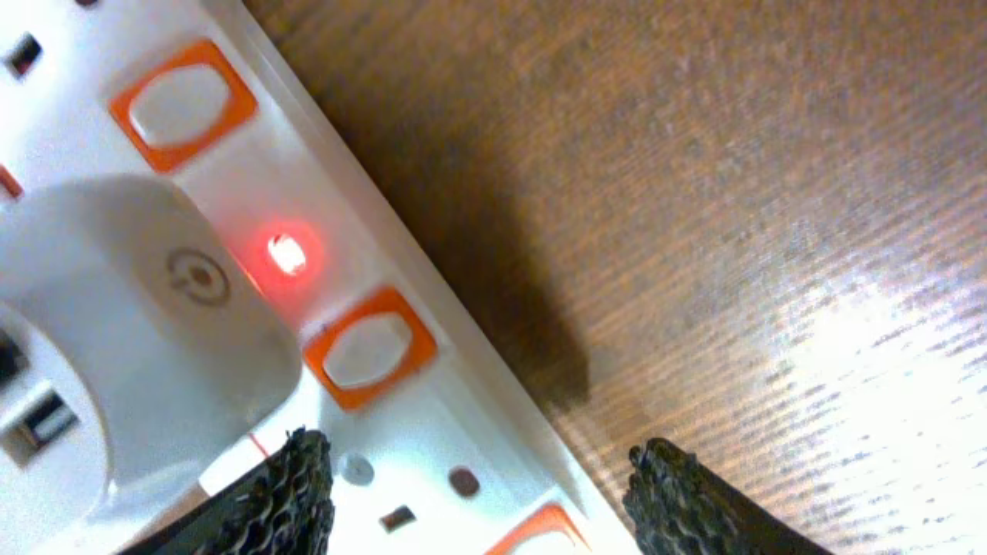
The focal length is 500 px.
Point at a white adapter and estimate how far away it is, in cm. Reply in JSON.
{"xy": [151, 356], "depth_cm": 6.4}
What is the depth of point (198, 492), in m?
0.108
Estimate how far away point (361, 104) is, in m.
0.107
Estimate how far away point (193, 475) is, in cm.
7.5
